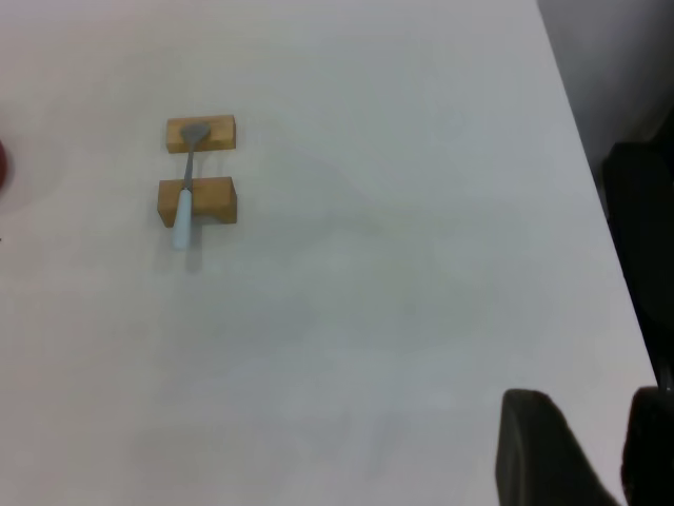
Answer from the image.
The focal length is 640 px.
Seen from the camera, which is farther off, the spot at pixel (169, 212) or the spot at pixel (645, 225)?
The spot at pixel (645, 225)
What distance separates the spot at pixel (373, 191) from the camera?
574 millimeters
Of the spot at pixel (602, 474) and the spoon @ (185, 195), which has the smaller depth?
The spot at pixel (602, 474)
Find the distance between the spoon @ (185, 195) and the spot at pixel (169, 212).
24 millimeters
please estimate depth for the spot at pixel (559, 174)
581 millimeters
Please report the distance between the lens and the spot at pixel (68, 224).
562 millimeters
